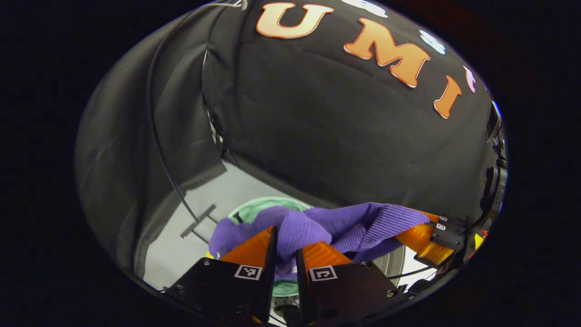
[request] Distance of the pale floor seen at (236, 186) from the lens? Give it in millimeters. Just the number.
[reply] 924
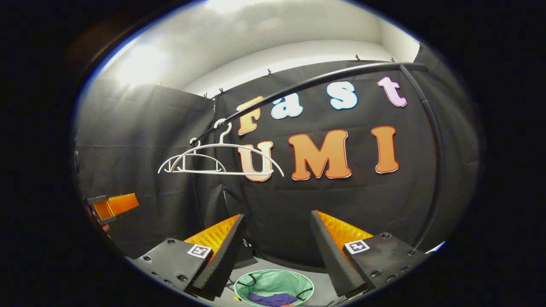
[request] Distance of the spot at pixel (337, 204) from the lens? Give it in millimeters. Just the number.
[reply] 744
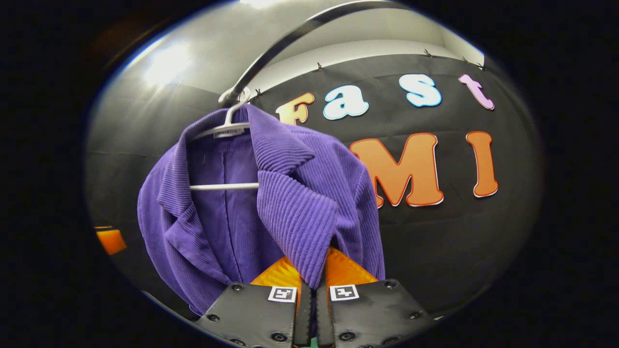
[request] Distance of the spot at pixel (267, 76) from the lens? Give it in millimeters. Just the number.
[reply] 1379
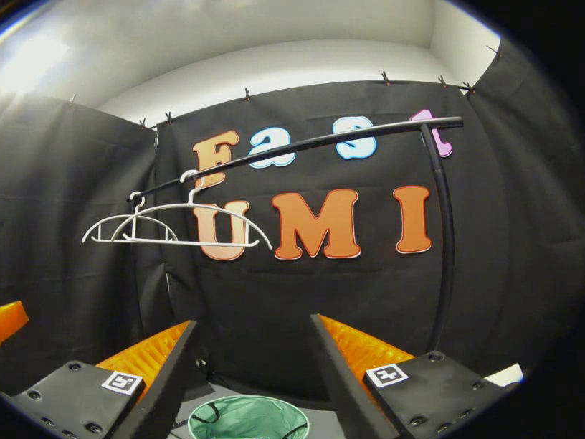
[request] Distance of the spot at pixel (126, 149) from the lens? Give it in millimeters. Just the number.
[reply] 1082
